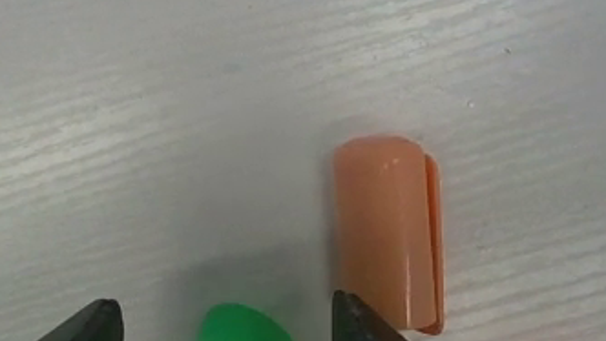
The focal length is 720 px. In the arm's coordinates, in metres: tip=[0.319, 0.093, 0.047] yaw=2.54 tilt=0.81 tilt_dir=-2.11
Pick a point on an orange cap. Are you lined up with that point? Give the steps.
Orange cap: at (386, 179)
Spot straight below the gripper: (229, 306)
Error right in the image ≈ 0.033 m
Error up in the image ≈ 0.028 m
Image right, in the arm's axes = (cos(yaw), sin(yaw)) = (cos(2.54), sin(2.54)) = (-0.824, 0.566)
Image up, in the arm's axes = (-sin(yaw), cos(yaw)) = (-0.566, -0.824)
Move = error right × image right + error up × image up = 0.033 × (-0.824, 0.566) + 0.028 × (-0.566, -0.824) = (-0.043, -0.004) m
Target = tip + move = (0.319, 0.093) + (-0.043, -0.004) = (0.276, 0.089) m
Distance to move = √((-0.043)² + (-0.004)²) = 0.043 m
Lined up (within 0.02 m)? 0.043 ≥ 0.02, so no
